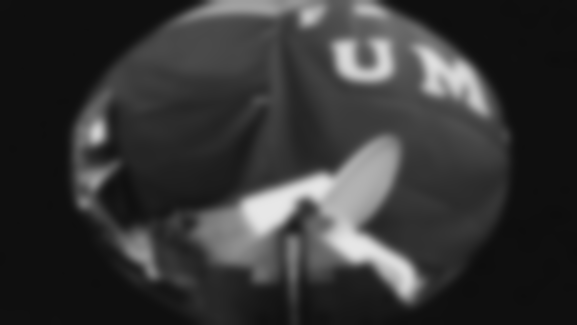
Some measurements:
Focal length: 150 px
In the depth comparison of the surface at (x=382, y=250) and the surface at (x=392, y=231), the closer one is the surface at (x=382, y=250).
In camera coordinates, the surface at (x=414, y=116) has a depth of 419mm.
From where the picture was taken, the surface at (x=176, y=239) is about 498mm away.
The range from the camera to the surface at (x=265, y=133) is 1099mm.
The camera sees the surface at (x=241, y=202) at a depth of 437mm.
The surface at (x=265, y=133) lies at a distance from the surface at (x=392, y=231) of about 1100mm.
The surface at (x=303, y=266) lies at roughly 70mm from the camera.
